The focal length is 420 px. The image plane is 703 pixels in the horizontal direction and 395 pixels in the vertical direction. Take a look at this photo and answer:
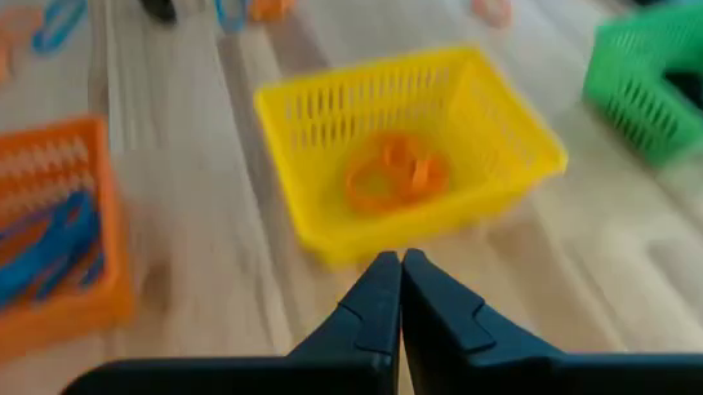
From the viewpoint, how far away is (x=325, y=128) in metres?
0.28

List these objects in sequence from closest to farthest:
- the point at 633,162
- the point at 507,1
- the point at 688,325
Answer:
the point at 688,325
the point at 633,162
the point at 507,1

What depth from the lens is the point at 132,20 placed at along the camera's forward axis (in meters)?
0.38

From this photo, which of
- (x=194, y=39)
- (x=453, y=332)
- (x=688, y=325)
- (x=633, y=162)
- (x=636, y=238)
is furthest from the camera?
(x=194, y=39)

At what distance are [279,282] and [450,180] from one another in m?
0.13

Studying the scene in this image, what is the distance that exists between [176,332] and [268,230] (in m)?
0.08

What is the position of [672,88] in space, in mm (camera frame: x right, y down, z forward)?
(249, -85, 314)

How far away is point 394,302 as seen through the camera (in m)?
0.07

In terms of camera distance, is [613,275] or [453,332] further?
[613,275]

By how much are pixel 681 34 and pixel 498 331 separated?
39.7 centimetres

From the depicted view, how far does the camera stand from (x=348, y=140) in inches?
11.64

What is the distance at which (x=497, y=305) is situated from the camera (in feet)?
0.78

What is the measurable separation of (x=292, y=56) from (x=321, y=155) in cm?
11.5

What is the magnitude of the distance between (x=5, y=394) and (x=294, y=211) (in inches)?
6.63

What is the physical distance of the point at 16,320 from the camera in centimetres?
19.6

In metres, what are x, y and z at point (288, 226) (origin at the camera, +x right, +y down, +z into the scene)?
(-0.040, 0.018, 0.264)

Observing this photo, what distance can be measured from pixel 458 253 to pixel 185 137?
206 mm

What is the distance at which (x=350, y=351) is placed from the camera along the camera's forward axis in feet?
0.19

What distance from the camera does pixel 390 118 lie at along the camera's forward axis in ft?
0.97

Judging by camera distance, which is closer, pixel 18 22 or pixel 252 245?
pixel 252 245

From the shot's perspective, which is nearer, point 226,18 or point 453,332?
point 453,332

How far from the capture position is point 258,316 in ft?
0.76

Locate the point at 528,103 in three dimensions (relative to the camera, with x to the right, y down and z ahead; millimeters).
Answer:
(142, -75, 331)
